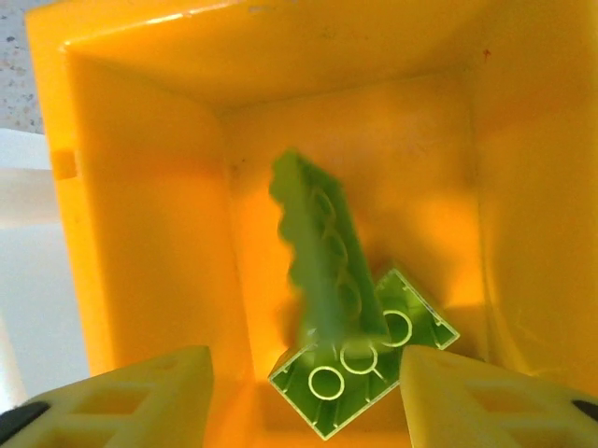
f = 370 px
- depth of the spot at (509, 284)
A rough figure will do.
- About 0.11 m.
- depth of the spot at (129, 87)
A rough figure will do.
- About 0.09 m.
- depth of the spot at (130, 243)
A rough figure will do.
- About 0.09 m.
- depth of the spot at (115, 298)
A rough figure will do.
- About 0.09 m.
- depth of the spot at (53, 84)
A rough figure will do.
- About 0.08 m.
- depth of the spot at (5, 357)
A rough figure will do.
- About 0.19 m.
